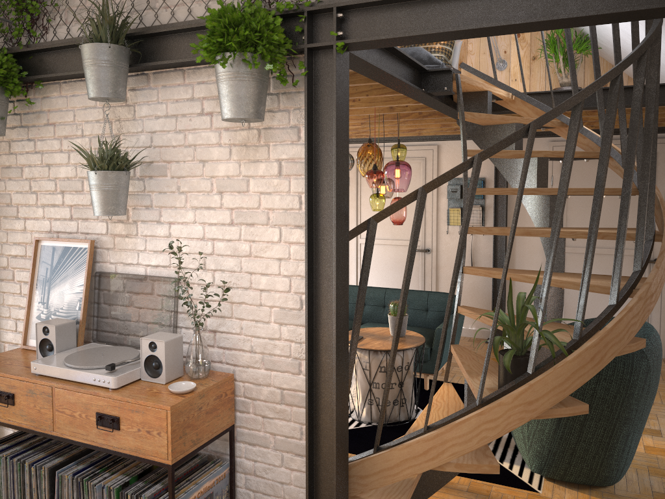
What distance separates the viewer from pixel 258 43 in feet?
7.22

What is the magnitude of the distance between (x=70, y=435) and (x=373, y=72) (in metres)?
2.11

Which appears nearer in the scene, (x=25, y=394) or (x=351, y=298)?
(x=25, y=394)

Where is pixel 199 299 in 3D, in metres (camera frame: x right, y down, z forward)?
(-0.62, 0.35, 2.68)

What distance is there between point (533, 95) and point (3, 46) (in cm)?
347

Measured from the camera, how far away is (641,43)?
2.56m

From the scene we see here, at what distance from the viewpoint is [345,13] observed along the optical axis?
225 centimetres

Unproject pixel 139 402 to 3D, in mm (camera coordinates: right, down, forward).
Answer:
(-761, 699, 2268)

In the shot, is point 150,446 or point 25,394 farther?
point 25,394

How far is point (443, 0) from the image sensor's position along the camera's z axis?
6.86ft

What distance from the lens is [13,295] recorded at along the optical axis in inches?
127

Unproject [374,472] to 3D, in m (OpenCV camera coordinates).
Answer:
(0.18, 1.07, 2.48)

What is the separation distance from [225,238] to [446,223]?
4.74 meters

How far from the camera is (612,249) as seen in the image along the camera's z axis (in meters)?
6.20

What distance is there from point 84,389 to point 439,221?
5210 millimetres

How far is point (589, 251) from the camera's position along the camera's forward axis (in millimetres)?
2462

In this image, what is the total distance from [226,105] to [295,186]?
441 millimetres

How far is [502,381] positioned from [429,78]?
183cm

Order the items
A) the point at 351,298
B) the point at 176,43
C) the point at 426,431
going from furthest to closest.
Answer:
the point at 351,298 → the point at 176,43 → the point at 426,431

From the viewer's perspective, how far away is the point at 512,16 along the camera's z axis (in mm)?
1997

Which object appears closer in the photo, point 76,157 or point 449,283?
point 76,157

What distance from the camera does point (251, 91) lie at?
7.32ft

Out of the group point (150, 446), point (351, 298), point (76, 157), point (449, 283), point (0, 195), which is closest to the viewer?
point (150, 446)
